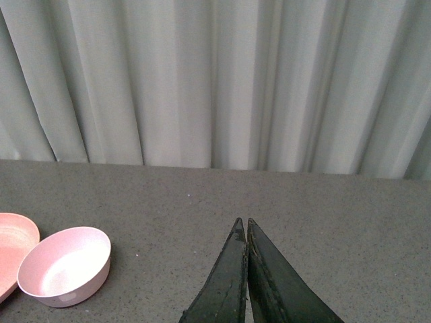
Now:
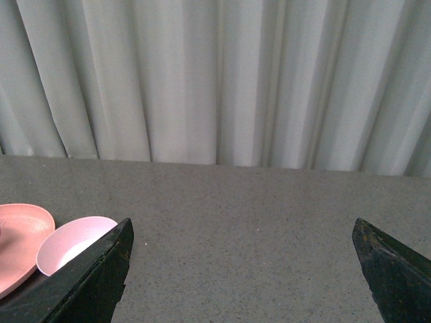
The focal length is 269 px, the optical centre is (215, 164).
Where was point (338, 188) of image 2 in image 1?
[337, 192]
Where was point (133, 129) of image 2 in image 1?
[124, 132]
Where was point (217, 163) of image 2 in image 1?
[212, 167]
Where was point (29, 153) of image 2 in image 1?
[15, 156]
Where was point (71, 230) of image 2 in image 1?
[57, 241]
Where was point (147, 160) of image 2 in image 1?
[140, 163]
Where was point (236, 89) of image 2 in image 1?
[231, 90]
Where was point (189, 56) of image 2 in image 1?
[182, 56]
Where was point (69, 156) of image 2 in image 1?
[57, 160]
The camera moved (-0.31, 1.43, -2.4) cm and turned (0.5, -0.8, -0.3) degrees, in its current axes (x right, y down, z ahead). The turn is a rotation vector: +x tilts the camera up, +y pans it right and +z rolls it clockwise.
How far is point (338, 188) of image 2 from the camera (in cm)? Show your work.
In image 1: (337, 192)
Lens distortion: small
Corrected for the turn = (337, 192) rotated by (-0.5, 0.8, 0.3) degrees = (342, 195)
Shift in y = 195 − 188 = 7 px, too small to triangulate
Estimated depth ≈ 62.8 cm
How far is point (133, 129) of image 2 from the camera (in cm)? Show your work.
In image 1: (124, 132)
Lens distortion: small
Corrected for the turn = (124, 132) rotated by (-0.5, 0.8, 0.3) degrees = (128, 134)
Shift in x = 128 − 133 = -5 px, too small to triangulate
Estimated depth ≈ 67.0 cm
